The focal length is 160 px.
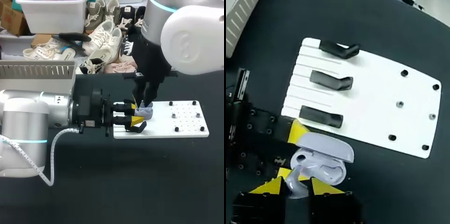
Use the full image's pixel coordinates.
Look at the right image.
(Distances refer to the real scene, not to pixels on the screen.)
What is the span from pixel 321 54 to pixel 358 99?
0.105m

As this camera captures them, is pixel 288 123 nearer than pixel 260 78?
Yes

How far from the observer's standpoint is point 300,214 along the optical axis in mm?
269

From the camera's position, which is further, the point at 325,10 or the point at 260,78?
the point at 325,10

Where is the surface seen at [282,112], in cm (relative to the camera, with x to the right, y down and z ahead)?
(-9.7, 0.0, 27.3)

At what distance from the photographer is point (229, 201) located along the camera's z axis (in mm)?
257

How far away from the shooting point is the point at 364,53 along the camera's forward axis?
29.0 cm

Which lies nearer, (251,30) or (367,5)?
(251,30)

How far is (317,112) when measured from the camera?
0.253m

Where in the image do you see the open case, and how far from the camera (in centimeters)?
[320,158], 13.4 centimeters

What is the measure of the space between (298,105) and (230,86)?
153mm

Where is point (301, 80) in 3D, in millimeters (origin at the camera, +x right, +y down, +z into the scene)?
(-64, -56, 279)

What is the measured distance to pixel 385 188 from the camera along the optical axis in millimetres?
284

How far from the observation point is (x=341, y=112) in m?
0.279

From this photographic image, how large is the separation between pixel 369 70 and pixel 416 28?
181 millimetres

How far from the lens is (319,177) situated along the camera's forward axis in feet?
0.434

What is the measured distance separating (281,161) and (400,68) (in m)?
0.266

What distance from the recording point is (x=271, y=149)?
144mm
